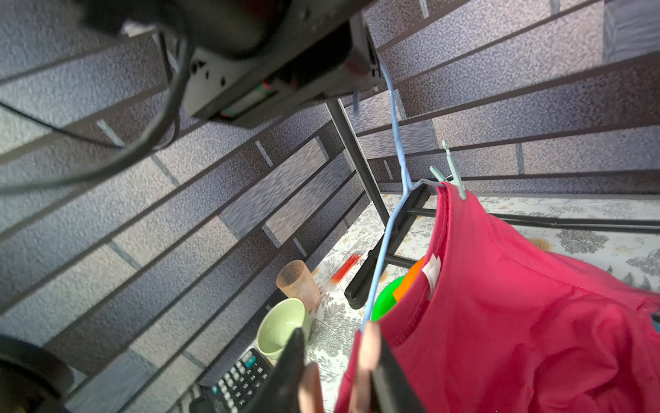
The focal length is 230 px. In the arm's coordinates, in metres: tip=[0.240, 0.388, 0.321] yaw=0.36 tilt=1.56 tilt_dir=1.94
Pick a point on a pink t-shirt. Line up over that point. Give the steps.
Pink t-shirt: at (530, 333)
Where the gripper would land: (334, 340)
Gap right in the picture ≈ 0.126 m
Gap up in the picture ≈ 0.111 m
Picture right, in the arm's axes = (cos(yaw), sin(yaw)) = (cos(0.36), sin(0.36)) = (0.936, 0.352)
Picture up, in the arm's axes = (-sin(yaw), cos(yaw)) = (-0.352, 0.936)
Move = gap right × picture right + gap up × picture up = 0.126 × (0.936, 0.352) + 0.111 × (-0.352, 0.936) = (0.079, 0.148) m
Goal = tip + move = (0.240, 0.388) + (0.079, 0.148) = (0.319, 0.536) m
Distance to move = √(0.079² + 0.148²) = 0.168 m
Lined up before moving (within 0.02 m)? 0.168 ≥ 0.02, so no
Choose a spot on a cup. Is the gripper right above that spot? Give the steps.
Cup: at (296, 283)
Where the gripper would land: (334, 340)
Gap right in the picture ≈ -0.202 m
Gap up in the picture ≈ 0.320 m
Picture right, in the arm's axes = (cos(yaw), sin(yaw)) = (cos(0.36), sin(0.36)) = (0.936, 0.352)
Picture up, in the arm's axes = (-sin(yaw), cos(yaw)) = (-0.352, 0.936)
Move = gap right × picture right + gap up × picture up = -0.202 × (0.936, 0.352) + 0.320 × (-0.352, 0.936) = (-0.302, 0.228) m
Goal = tip + move = (0.240, 0.388) + (-0.302, 0.228) = (-0.062, 0.616) m
Distance to move = √((-0.302)² + 0.228²) = 0.378 m
Lined up (within 0.02 m)? 0.378 ≥ 0.02, so no
